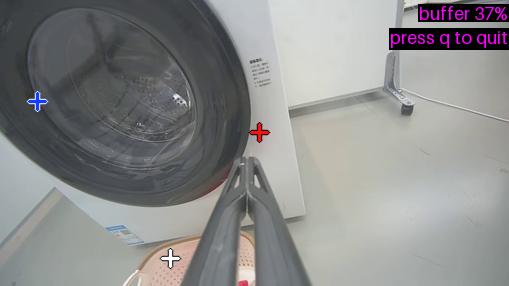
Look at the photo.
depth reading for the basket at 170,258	19.1 in
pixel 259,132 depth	16.1 in
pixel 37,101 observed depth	14.1 in
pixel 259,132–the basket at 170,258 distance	15.1 in
